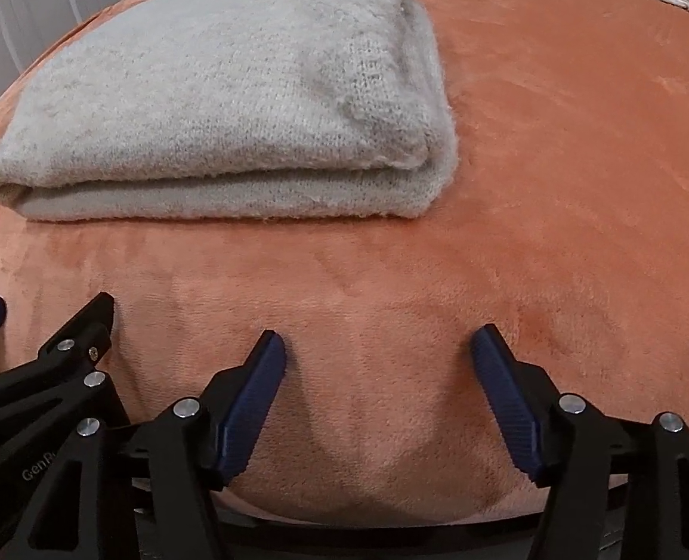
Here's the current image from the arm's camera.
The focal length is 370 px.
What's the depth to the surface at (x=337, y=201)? around 0.131 m
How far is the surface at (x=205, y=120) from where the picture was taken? around 0.115 m
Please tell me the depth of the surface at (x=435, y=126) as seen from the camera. around 0.112 m
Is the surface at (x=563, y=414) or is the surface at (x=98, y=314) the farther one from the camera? the surface at (x=98, y=314)
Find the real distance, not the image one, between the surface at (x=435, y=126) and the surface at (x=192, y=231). around 0.109 m
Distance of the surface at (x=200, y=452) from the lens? around 0.068 m
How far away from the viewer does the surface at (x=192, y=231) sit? around 0.150 m
